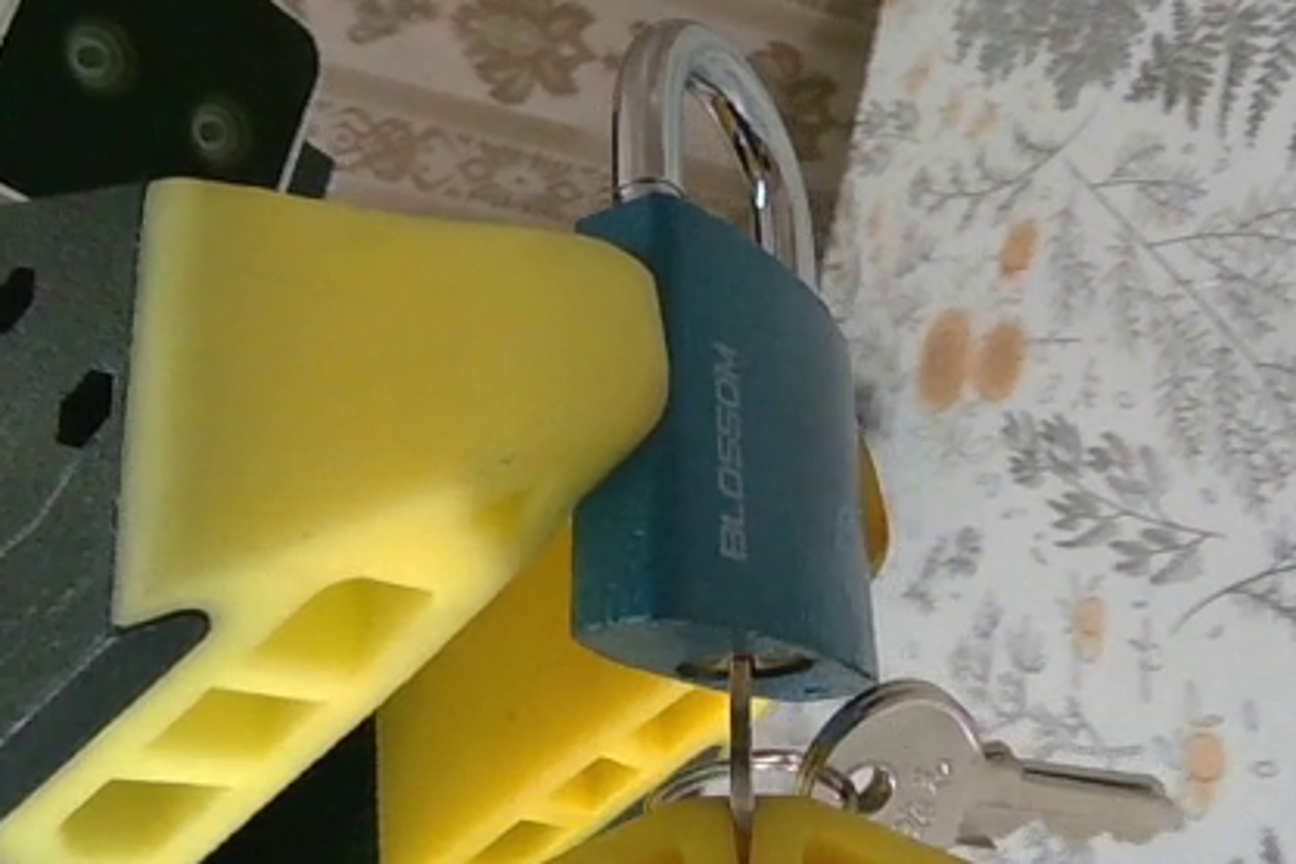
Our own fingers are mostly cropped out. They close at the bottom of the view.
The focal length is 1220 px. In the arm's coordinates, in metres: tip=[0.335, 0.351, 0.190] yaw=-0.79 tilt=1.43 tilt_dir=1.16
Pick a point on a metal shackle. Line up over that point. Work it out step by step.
Metal shackle: pixel (679, 57)
Spot straight below the gripper: (742, 859)
Offset right in the image ~ 0.028 m, ignoring height (the point only appears left of the landing spot because of the viewpoint)
Offset up in the image ~ 0.061 m
Image right, in the arm's axes = (cos(yaw), sin(yaw)) = (cos(-0.79), sin(-0.79)) = (0.704, -0.710)
Image up, in the arm's axes = (-sin(yaw), cos(yaw)) = (0.710, 0.704)
Move = offset right * image right + offset up * image up = 0.028 * (0.704, -0.710) + 0.061 * (0.710, 0.704) = (0.063, 0.023) m
Goal = tip + move = (0.335, 0.351) + (0.063, 0.023) = (0.398, 0.374) m
Distance to move = sqrt(0.063**2 + 0.023**2) = 0.067 m
Lined up before the move (within 0.02 m)? 0.067 >= 0.02, so no
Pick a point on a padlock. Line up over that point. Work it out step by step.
Padlock: pixel (722, 536)
Spot straight below the gripper: (742, 859)
Offset right in the image ~ 0.020 m
Offset up in the image ~ 0.015 m
Image right, in the arm's axes = (cos(yaw), sin(yaw)) = (cos(-0.79), sin(-0.79)) = (0.704, -0.710)
Image up, in the arm's axes = (-sin(yaw), cos(yaw)) = (0.710, 0.704)
Move = offset right * image right + offset up * image up = 0.020 * (0.704, -0.710) + 0.015 * (0.710, 0.704) = (0.025, -0.004) m
Goal = tip + move = (0.335, 0.351) + (0.025, -0.004) = (0.360, 0.347) m
Distance to move = sqrt(0.025**2 + (-0.004)**2) = 0.025 m
Lined up before the move (within 0.02 m)? 0.025 >= 0.02, so no
